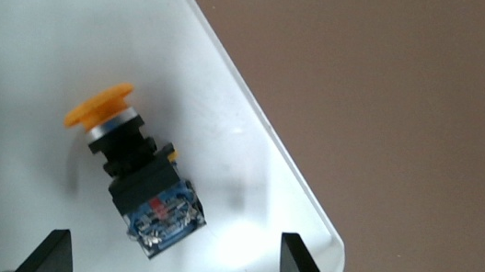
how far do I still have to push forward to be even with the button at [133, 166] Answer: 0.01 metres or so.
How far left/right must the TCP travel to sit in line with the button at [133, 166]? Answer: Maybe 0.02 metres left.
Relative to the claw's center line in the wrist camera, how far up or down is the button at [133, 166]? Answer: Estimate: 0.03 metres up.
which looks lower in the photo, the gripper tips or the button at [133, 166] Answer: The gripper tips are lower in the photo.
